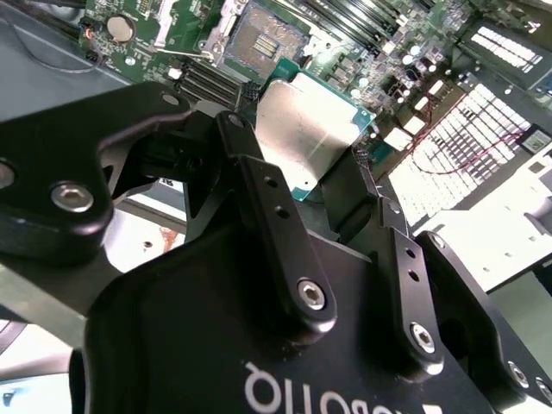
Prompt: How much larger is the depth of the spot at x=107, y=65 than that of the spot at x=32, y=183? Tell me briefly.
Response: By about 10 inches.

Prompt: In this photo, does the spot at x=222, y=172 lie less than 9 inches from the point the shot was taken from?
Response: yes

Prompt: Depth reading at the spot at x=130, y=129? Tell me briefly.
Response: 4 inches from the camera.

